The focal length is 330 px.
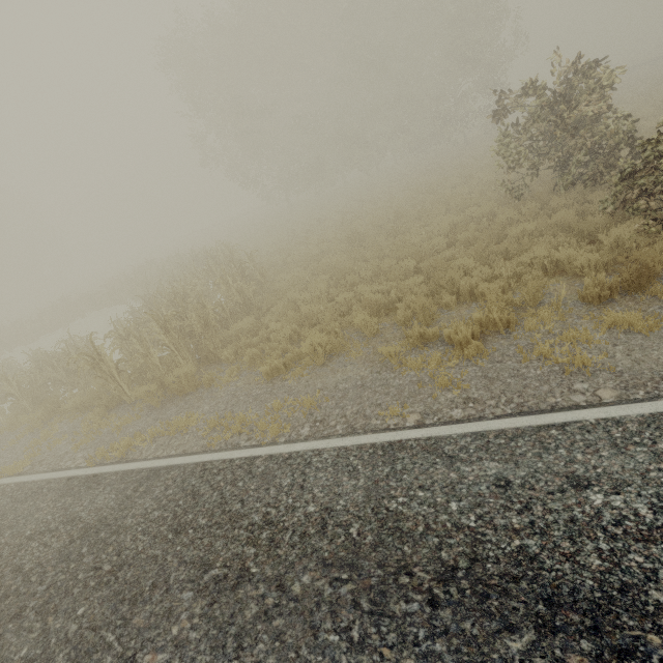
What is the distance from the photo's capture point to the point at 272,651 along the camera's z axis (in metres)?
2.79

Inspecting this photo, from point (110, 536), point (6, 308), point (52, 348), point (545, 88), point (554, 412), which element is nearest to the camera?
point (554, 412)

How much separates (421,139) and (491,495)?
33.8 metres

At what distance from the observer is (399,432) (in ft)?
14.7

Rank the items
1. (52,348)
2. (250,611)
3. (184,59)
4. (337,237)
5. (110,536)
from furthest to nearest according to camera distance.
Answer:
(184,59), (52,348), (337,237), (110,536), (250,611)

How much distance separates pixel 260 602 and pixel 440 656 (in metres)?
1.66

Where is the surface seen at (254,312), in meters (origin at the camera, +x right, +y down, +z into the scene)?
(-2.49, -0.62, 10.68)

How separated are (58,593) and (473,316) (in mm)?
7115

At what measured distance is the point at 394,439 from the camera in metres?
4.38

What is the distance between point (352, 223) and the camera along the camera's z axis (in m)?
17.7

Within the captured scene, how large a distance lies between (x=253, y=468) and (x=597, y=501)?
3989 mm

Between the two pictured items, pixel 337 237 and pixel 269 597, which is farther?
pixel 337 237

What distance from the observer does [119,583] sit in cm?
387

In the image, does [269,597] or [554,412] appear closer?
[269,597]

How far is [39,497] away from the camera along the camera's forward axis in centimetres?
606

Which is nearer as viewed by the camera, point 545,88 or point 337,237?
point 545,88

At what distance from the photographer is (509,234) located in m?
8.70

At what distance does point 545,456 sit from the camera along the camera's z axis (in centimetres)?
346

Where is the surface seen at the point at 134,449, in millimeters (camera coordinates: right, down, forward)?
(-3851, 2294, 6469)

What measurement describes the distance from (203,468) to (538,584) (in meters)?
4.47

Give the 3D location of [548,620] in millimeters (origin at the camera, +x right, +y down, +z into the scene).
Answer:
(1557, 2070, 2379)

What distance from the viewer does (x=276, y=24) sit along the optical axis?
2530 cm
